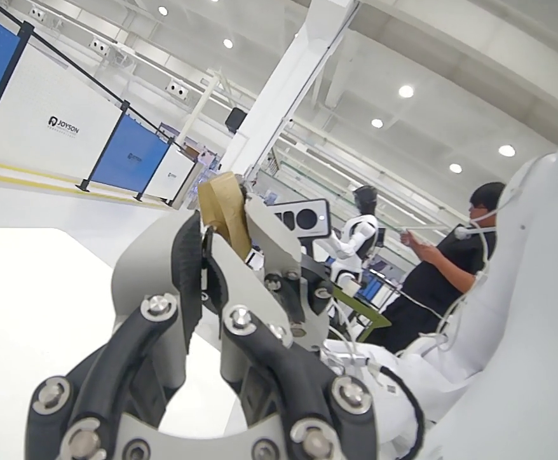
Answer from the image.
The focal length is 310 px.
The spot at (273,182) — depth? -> Approximately 711 cm.
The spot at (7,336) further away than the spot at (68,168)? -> no
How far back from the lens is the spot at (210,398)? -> Maybe 52 cm.
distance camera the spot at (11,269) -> Maybe 44 cm.
